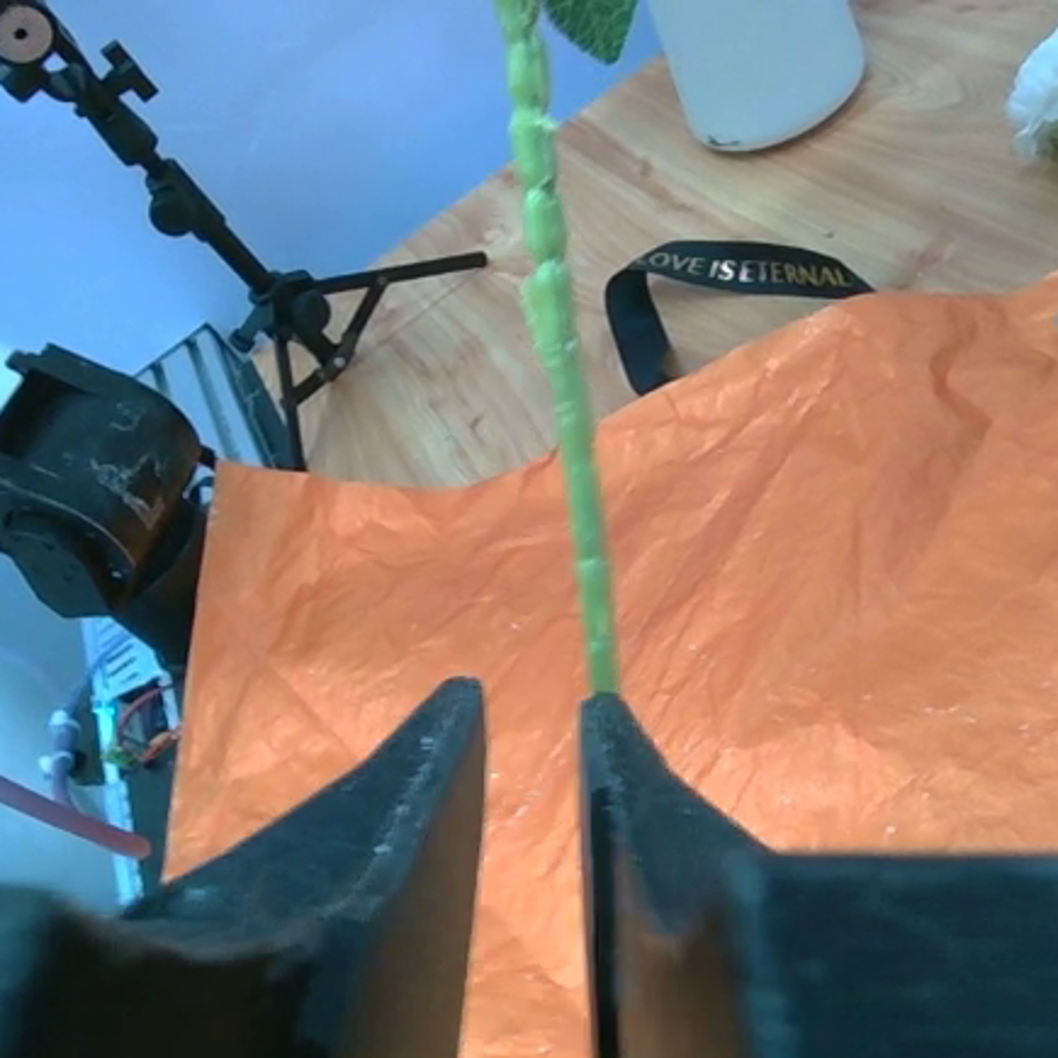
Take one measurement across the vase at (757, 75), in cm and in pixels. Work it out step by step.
Physical span ≈ 9.9 cm
Endpoints: (672, 75), (862, 75)
Apparent span = 862 − 672 = 190 px
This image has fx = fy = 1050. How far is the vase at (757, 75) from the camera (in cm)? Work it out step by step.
Distance = focal length × physical span / apparent span = 1050 × 9.9 / 190 = 54.7 cm
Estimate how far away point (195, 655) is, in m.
0.455
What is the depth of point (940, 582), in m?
0.356
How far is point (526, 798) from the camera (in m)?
0.377
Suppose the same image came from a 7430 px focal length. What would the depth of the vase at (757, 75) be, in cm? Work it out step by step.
Distance = focal length × physical span / apparent span = 7430 × 9.9 / 190 = 387.1 cm
